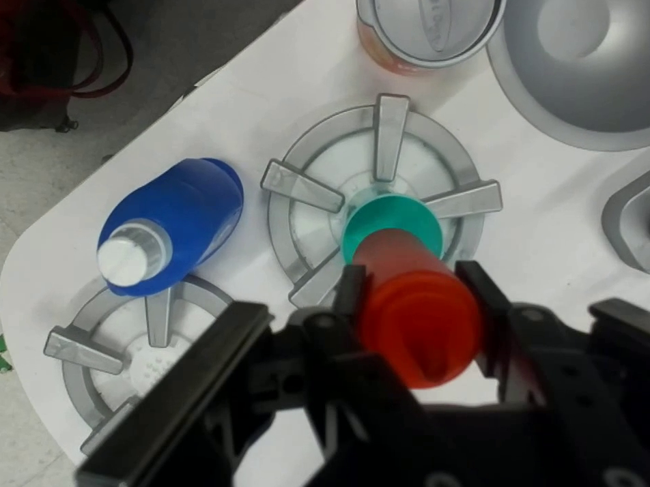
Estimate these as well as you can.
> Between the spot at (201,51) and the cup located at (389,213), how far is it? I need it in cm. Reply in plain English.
From the cup located at (389,213) to the spot at (201,51) it is 58.2 cm.
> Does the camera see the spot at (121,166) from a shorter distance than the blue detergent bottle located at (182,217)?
No.
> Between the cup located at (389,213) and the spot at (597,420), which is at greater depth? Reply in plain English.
Comparing the cup located at (389,213) with the spot at (597,420), the object at greater depth is the cup located at (389,213).
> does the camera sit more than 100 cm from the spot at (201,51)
No.
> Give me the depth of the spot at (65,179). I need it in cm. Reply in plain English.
The spot at (65,179) sits 75.3 cm from the camera.
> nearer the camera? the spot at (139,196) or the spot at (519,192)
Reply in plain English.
From the camera's viewpoint, the closer of the spot at (139,196) and the spot at (519,192) is the spot at (139,196).
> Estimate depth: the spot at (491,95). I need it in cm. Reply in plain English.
Relative to the camera, the spot at (491,95) sits at a depth of 29.4 cm.
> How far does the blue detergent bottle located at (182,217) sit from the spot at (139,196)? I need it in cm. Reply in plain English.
Measured point to point, the spot at (139,196) and the blue detergent bottle located at (182,217) are 2.1 cm apart.
